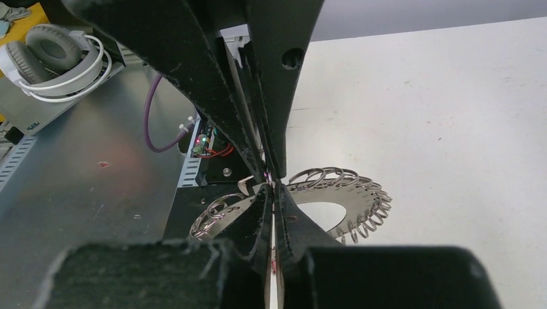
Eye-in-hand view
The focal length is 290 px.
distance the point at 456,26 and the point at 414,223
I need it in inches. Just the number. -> 19.9
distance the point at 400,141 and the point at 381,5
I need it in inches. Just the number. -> 13.6
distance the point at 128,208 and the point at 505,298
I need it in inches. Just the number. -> 19.6
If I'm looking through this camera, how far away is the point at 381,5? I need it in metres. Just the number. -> 0.614
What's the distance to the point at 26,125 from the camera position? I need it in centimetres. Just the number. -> 59.2
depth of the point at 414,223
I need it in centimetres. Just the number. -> 36.5
